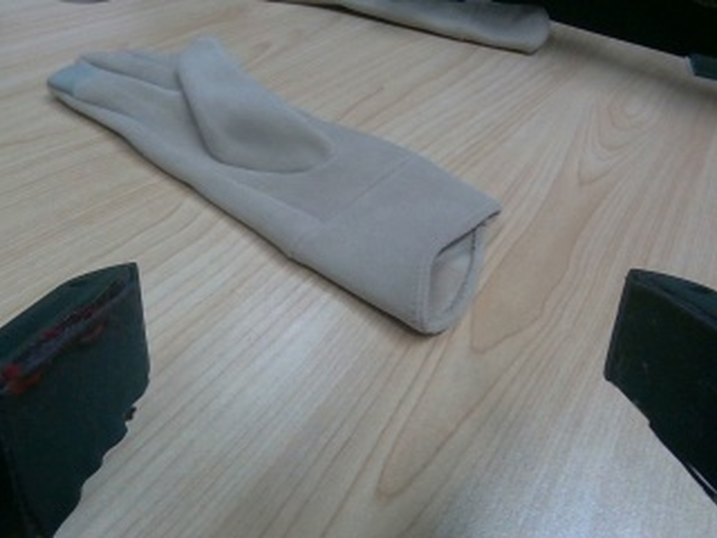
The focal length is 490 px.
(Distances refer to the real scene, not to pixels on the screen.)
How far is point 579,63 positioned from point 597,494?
1.074 ft

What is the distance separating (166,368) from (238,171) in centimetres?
10.7

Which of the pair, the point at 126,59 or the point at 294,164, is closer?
the point at 294,164

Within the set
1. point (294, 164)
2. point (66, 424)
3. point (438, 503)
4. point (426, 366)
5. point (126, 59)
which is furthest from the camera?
point (126, 59)

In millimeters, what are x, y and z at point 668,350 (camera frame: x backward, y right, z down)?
(-76, 47, 13)

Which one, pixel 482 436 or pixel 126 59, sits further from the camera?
pixel 126 59

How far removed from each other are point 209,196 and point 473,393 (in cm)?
13.2

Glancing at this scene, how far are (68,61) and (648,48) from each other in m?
0.44

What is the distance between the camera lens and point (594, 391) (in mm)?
158

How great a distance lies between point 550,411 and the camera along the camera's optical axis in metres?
0.15

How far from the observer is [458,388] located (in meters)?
0.15

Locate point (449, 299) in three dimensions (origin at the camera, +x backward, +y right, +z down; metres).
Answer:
(-0.179, 0.033, 0.011)

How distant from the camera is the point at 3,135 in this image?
8.73 inches

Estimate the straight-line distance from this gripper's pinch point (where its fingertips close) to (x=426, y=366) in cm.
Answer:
5.3

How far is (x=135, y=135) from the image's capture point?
0.22m

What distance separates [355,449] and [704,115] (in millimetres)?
326

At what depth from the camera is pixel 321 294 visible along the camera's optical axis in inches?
6.84

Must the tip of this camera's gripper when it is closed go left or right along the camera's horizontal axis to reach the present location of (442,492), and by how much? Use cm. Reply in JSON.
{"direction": "right", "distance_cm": 1.9}

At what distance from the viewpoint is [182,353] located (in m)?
0.15

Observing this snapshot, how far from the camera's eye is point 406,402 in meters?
0.15

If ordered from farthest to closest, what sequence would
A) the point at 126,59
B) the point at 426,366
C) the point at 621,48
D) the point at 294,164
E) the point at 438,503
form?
1. the point at 621,48
2. the point at 126,59
3. the point at 294,164
4. the point at 426,366
5. the point at 438,503

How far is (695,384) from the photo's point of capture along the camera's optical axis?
72 mm

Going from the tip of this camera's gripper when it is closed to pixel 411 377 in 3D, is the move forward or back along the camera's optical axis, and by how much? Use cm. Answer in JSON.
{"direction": "forward", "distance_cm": 3.9}

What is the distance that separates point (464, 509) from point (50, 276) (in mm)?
153

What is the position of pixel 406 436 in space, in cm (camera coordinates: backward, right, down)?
(-13.9, 1.3, 4.8)

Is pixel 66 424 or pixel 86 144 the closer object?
pixel 66 424

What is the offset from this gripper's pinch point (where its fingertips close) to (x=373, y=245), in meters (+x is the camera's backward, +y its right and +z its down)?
(-0.077, 0.002, -0.017)
